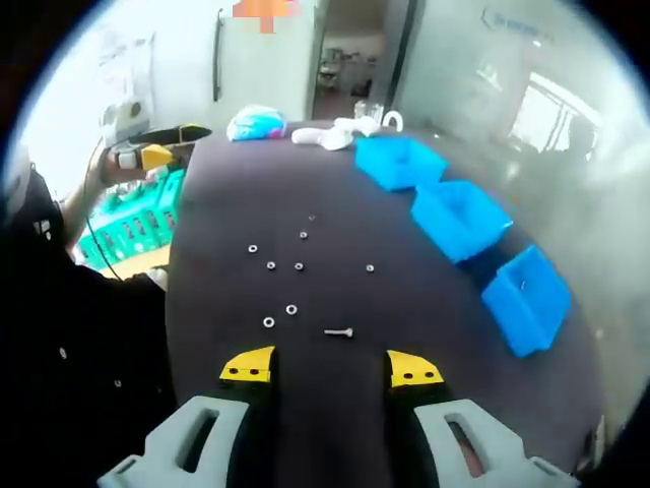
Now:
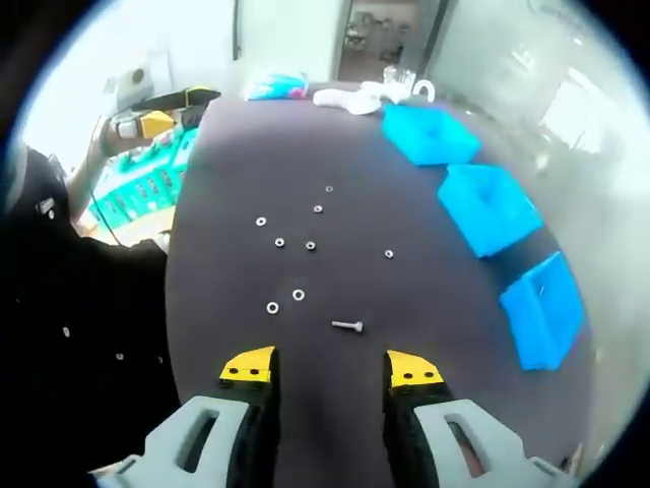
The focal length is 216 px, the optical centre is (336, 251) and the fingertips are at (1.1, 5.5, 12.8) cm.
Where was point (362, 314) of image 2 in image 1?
[352, 322]
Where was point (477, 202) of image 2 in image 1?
[448, 214]
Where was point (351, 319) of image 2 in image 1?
[342, 327]
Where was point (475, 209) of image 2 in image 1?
[447, 220]
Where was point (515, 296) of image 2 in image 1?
[495, 292]
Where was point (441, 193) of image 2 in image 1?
[413, 211]
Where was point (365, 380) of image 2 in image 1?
[361, 382]
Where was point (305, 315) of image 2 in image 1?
[299, 327]
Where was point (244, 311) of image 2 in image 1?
[242, 327]
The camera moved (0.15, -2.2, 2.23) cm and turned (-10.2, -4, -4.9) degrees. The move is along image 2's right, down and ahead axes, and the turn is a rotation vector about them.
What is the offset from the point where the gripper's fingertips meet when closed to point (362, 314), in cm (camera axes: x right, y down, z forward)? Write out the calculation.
Match in image 1: (352, 322)
Lens distortion: small
Without the rotation = (352, 322) rotated by (10.2, 4, 4.9) degrees = (362, 283)
Shift in y = 283 − 314 = -31 px
Pixels from centre = 283 − 251 = 32 px
Depth = (focal length × move down − pixels from centre × move ahead) ÷ shift = (216 × (-2.2) − 32 × 2.23) ÷ (-31) = (-475.2 − 71.36) ÷ (-31) = -546.56 ÷ (-31) = 17.6 cm
Right of the camera ≈ 2.2 cm
Down from the camera ≈ 5.4 cm
Offset = (right, down, depth) − fingertips = (2.2, 5.4, 17.6) − (1.1, 5.5, 12.8) = (1.1, -0.1, 4.8) cm
Between the fingers? no
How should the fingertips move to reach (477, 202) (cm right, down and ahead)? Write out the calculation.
Match in image 1: (448, 214)
Lens distortion: too large to triangulate
Depth by eye ≈ 20.6 cm
Right of the camera ≈ 16.2 cm
Down from the camera ≈ -5.6 cm
Offset = (right, down, depth) − fingertips = (16.2, -5.6, 20.6) − (1.1, 5.5, 12.8) = (15.1, -11.1, 7.8) cm
Between the fingers? no
